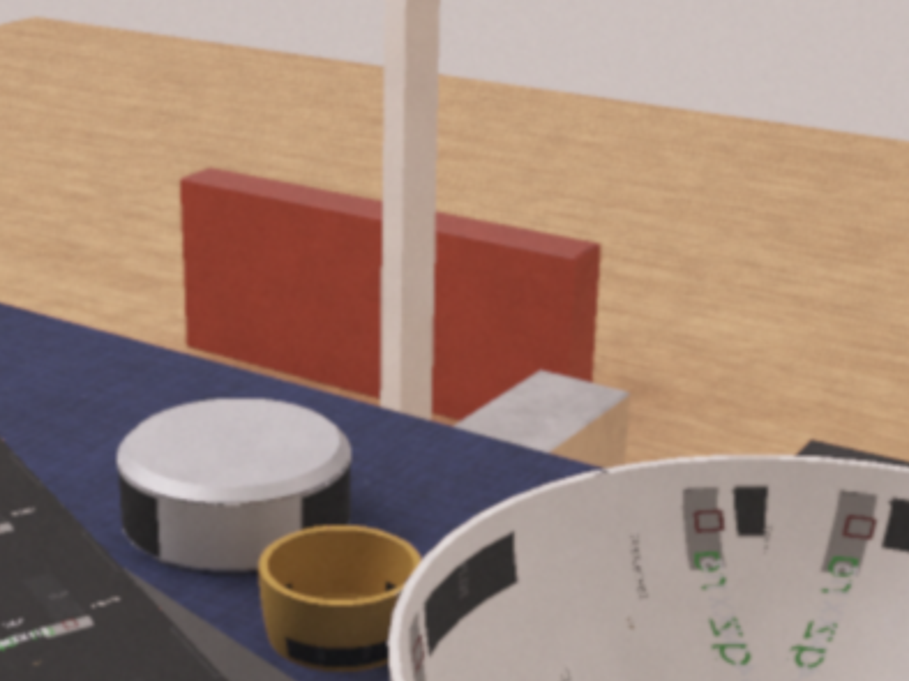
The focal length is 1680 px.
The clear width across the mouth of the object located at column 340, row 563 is 4.8 cm.
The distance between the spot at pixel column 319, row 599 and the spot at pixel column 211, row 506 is 6.9 cm.
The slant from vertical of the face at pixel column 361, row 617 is 1 deg.
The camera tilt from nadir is 69 deg.
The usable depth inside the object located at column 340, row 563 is 2.3 cm.
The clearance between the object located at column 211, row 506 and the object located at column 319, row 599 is 1.7 cm.
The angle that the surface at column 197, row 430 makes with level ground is 0 deg.
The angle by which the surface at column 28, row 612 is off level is 0 deg.
